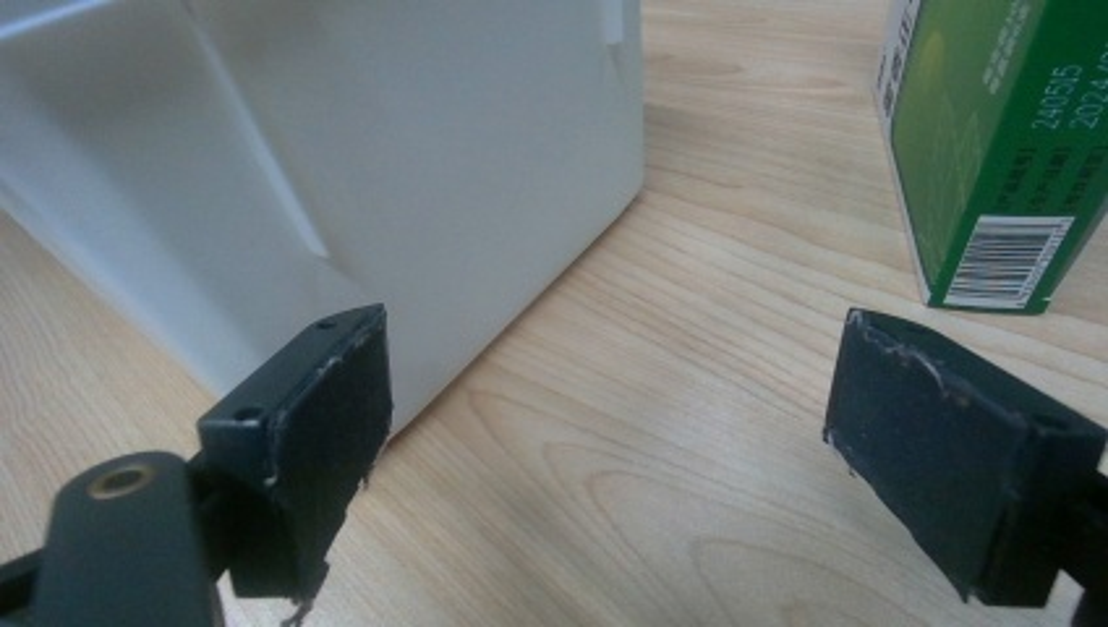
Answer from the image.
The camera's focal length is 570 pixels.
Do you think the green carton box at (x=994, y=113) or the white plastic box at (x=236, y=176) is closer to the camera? white plastic box
